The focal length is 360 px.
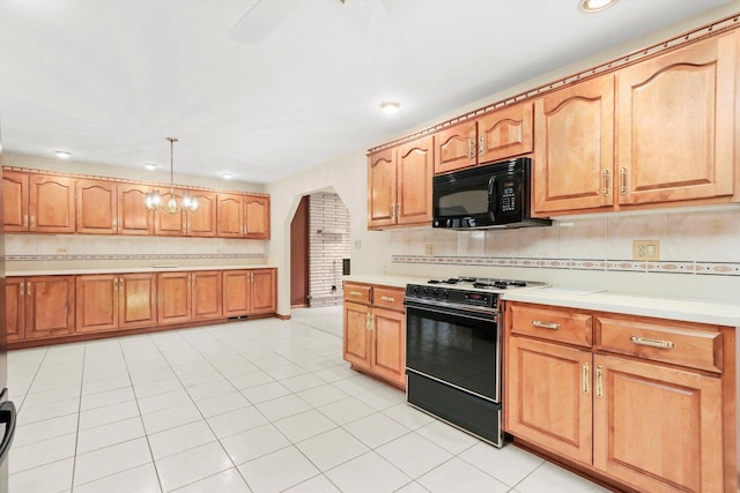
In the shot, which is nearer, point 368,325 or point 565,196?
point 565,196

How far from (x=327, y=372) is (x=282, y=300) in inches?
115

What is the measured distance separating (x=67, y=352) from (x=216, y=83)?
3.83 meters

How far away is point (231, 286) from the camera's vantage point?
589 cm

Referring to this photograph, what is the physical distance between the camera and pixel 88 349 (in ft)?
14.6

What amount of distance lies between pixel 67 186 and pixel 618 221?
6204mm

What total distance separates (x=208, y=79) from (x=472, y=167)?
6.83ft

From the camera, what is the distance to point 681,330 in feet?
5.07

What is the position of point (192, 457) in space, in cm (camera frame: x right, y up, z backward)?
(-106, -126, -213)

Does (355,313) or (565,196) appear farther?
(355,313)

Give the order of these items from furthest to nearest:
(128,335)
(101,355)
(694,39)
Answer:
(128,335)
(101,355)
(694,39)

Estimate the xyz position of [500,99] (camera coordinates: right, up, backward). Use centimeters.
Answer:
(105, 118, -288)

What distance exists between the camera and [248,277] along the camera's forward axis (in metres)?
6.05

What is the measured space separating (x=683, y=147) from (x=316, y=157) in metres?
3.92

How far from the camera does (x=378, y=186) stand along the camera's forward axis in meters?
3.56

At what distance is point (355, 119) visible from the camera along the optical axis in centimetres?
349

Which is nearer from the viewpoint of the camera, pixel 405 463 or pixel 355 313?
pixel 405 463

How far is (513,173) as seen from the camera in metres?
2.39

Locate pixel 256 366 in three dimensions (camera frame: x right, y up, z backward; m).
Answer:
(-1.19, -1.26, -3.74)

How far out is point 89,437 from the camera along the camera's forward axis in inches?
93.0

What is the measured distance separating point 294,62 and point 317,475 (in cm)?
258

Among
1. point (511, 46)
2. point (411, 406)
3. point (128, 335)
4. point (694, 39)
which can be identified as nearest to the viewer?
point (694, 39)

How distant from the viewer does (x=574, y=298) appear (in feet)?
6.35
